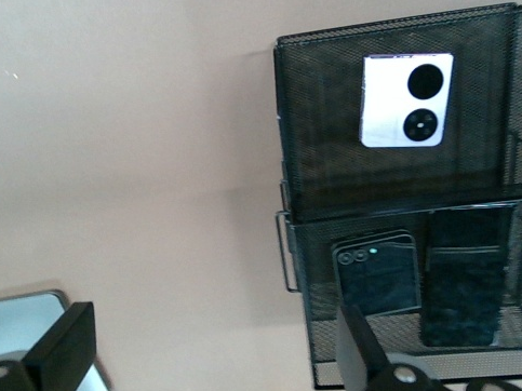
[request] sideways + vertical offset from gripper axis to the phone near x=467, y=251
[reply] Move 21cm to the right and 4cm down.
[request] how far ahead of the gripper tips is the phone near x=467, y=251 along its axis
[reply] 20cm ahead.
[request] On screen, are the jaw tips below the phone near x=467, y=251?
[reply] Yes.
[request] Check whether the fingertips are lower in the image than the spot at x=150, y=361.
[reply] No.
